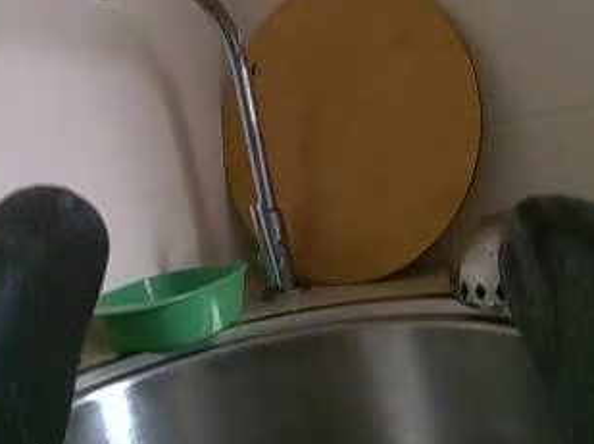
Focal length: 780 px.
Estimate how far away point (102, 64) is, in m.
0.722
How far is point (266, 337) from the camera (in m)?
0.596
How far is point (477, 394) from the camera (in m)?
0.502
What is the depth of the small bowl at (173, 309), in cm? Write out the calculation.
Actual span ≈ 11.3 cm
Endpoints: (104, 327), (242, 293)
Span in the image = sqrt((242 - 104)^2 + (327 - 293)^2) = 142 px
Distance from the camera = focal length * actual span / span in the image = 780 * 11.3 / 142 = 62.1 cm
